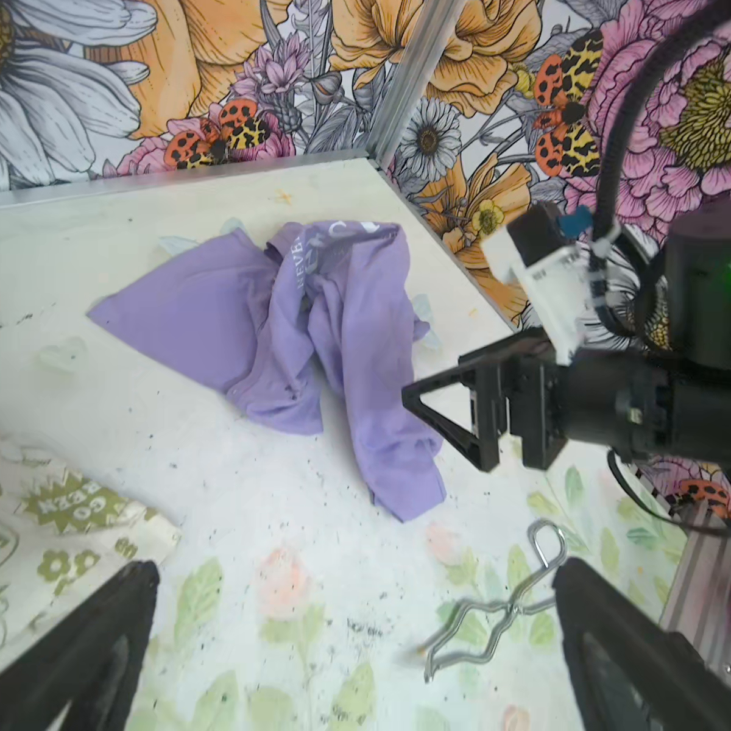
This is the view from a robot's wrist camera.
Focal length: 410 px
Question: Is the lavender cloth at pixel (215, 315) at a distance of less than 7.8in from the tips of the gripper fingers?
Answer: no

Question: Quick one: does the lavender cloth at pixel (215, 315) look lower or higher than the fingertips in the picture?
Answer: higher

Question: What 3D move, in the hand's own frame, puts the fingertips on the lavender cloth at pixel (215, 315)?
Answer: 5.7in left; 2.9in down; 13.4in forward

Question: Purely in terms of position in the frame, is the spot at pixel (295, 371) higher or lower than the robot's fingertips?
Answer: higher

